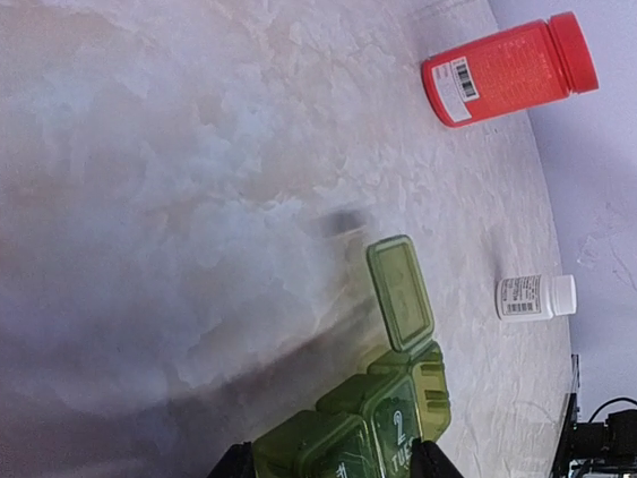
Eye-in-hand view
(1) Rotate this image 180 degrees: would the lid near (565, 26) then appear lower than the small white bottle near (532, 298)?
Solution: yes
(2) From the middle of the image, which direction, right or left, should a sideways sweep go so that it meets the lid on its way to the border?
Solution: right
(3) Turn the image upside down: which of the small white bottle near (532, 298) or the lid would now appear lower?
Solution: the lid
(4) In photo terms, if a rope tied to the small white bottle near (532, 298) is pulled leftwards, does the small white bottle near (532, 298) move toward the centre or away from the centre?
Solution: toward the centre
